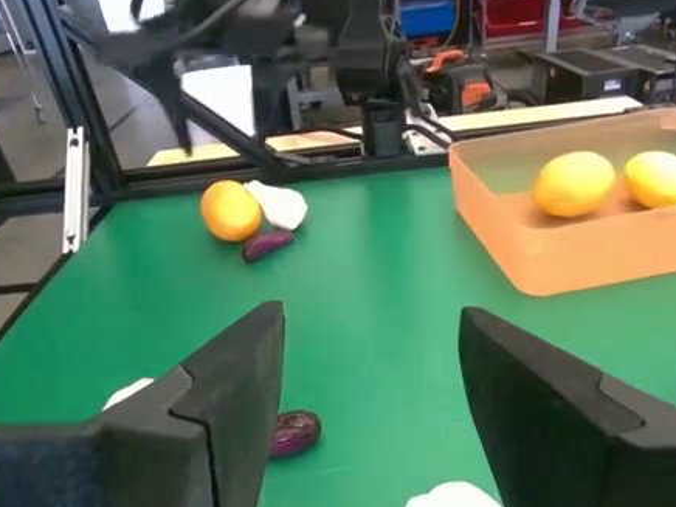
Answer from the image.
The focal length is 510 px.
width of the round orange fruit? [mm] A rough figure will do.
69
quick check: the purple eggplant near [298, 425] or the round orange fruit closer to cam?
purple eggplant
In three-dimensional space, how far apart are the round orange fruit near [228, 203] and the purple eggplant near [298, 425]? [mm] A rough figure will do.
277
